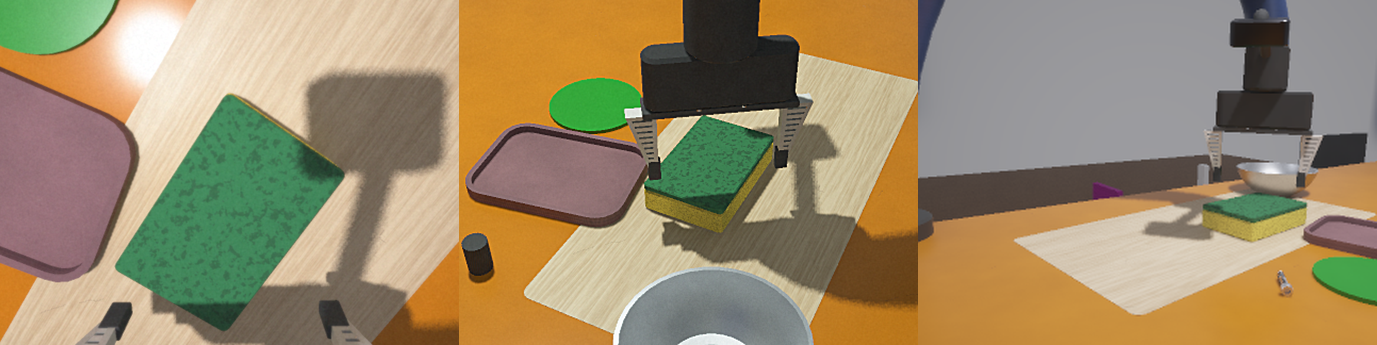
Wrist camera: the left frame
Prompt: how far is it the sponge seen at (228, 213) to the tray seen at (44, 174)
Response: 0.111 m

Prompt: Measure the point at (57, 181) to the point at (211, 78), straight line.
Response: 0.107 m

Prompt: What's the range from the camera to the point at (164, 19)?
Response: 0.187 m

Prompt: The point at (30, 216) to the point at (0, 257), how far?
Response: 0.030 m

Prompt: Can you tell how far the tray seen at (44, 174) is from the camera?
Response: 0.207 m

